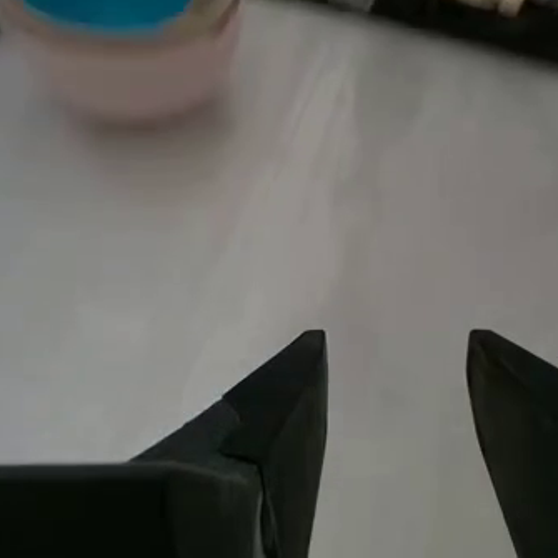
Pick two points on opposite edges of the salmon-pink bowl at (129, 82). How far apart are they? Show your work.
Physical size: about 15.5 cm
Edges: (15, 40), (235, 40)
Size in the image = 235 - 15 = 220 px
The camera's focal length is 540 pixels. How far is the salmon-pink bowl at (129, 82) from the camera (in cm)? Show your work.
Distance = focal length * physical size / size in the image = 540 * 15.5 / 220 = 38.0 cm
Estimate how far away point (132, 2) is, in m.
0.41
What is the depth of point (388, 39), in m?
0.64
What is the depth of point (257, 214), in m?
0.43
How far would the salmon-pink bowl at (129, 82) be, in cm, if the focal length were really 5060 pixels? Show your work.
Distance = focal length * physical size / size in the image = 5060 * 15.5 / 220 = 356.5 cm
